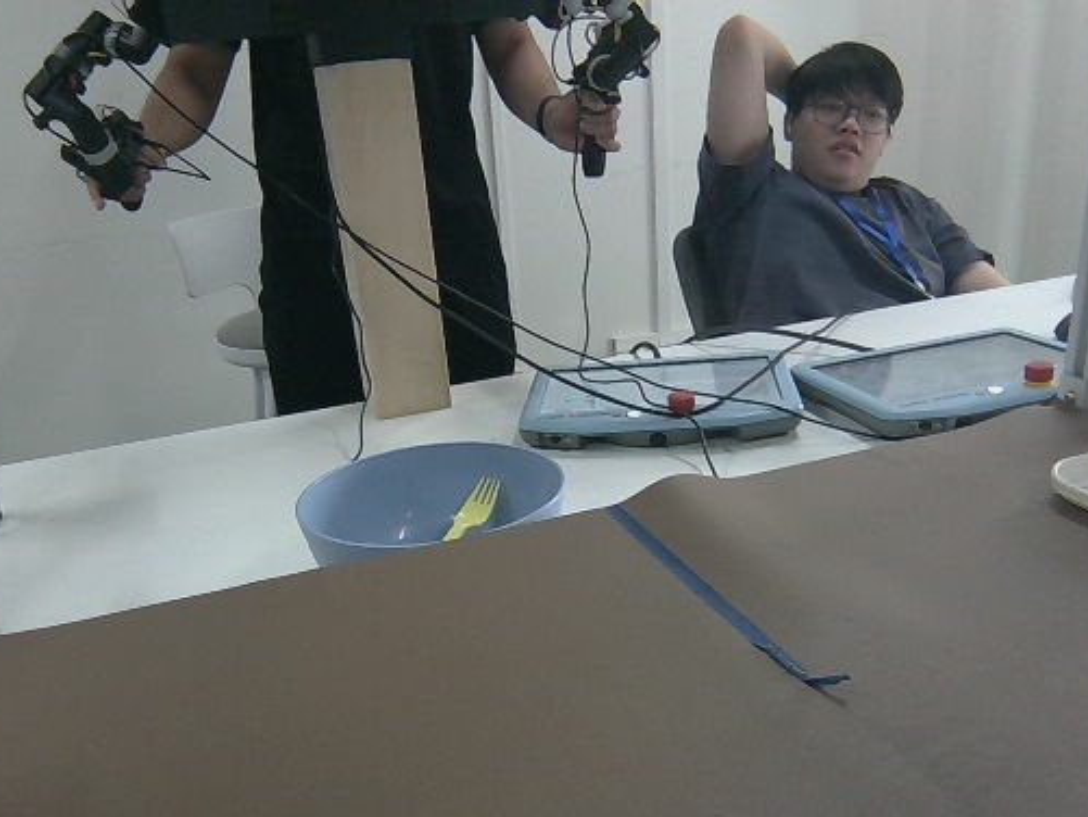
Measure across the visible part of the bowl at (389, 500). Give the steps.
Real size ≈ 19.6 cm
Edge pixels: (297, 521), (559, 467)
Apparent size = √((559 − 297)² + (521 − 467)²) = 268 px
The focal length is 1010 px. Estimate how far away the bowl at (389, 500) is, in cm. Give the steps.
Distance from the camera = focal length × real size / apparent size = 1010 × 19.6 / 268 = 73.9 cm
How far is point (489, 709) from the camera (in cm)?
46.7
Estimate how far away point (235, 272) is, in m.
1.941
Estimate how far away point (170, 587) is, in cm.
84.4
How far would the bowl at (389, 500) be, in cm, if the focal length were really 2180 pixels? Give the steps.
Distance from the camera = focal length × real size / apparent size = 2180 × 19.6 / 268 = 159.4 cm
